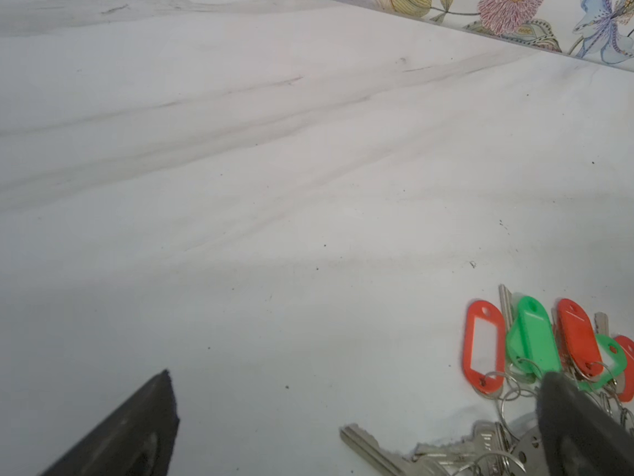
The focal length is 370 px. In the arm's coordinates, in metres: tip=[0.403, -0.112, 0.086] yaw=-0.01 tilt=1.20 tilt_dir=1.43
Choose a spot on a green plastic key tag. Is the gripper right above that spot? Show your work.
Green plastic key tag: at (530, 337)
Spot straight below the gripper: (289, 447)
Offset right in the picture ≈ 0.132 m
Offset up in the picture ≈ 0.053 m
Picture right, in the arm's axes = (cos(yaw), sin(yaw)) = (cos(-0.01), sin(-0.01)) = (1.000, -0.010)
Picture up, in the arm's axes = (-sin(yaw), cos(yaw)) = (0.010, 1.000)
Move = offset right × picture right + offset up × picture up = 0.132 × (1.000, -0.010) + 0.053 × (0.010, 1.000) = (0.133, 0.052) m
New position = tip + move = (0.403, -0.112) + (0.133, 0.052) = (0.536, -0.060) m
Length of the move = √(0.133² + 0.052²) = 0.143 m
Lined up (within 0.02 m)? 0.143 ≥ 0.02, so no
